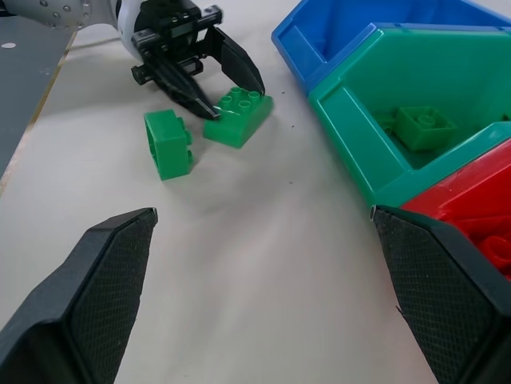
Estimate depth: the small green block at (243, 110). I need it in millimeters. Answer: 242 mm
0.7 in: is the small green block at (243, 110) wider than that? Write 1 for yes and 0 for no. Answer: 1
